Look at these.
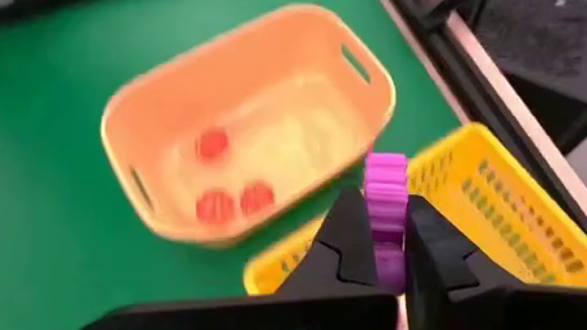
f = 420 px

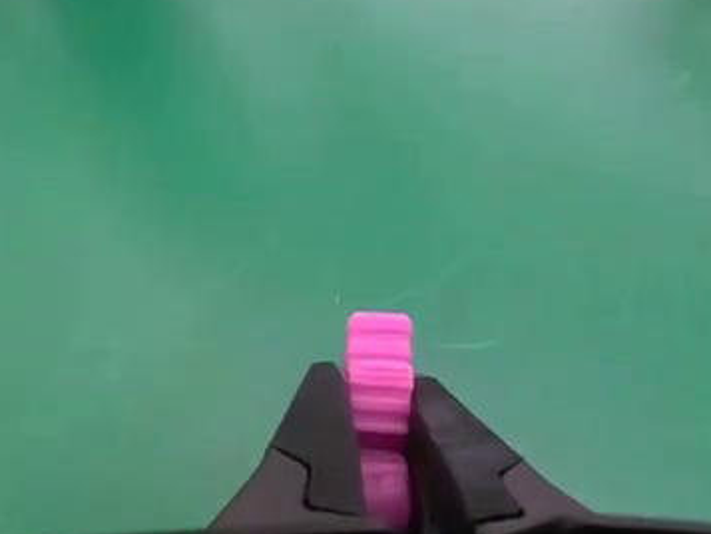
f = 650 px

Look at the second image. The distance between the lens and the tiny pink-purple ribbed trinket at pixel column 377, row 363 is 0.103 m.
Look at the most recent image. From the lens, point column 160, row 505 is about 0.105 m away.
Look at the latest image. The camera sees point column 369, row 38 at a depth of 0.169 m.
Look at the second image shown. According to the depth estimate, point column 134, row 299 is 0.129 m from the camera.
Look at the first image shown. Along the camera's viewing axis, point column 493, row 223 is 0.251 m out.
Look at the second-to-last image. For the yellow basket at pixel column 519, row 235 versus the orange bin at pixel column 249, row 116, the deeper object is the orange bin.
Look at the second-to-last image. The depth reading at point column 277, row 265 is 0.230 m.
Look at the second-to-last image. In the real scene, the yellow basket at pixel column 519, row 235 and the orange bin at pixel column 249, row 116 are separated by 0.196 m, point to point.
